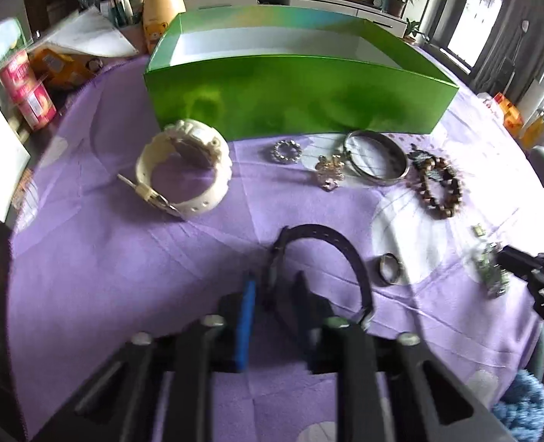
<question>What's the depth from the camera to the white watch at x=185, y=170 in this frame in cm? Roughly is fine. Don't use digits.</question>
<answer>Sixteen centimetres.</answer>
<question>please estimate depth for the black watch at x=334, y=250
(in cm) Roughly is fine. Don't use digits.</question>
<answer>Fourteen centimetres.</answer>
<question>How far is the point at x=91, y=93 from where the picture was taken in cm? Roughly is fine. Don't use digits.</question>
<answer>Twenty-one centimetres.</answer>
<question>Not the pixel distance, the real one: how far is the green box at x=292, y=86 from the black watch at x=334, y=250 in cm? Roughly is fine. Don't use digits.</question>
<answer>Eleven centimetres.</answer>
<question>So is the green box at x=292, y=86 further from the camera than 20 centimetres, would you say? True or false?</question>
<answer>False.</answer>
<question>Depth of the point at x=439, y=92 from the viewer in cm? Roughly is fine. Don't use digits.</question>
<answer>Sixteen centimetres.</answer>
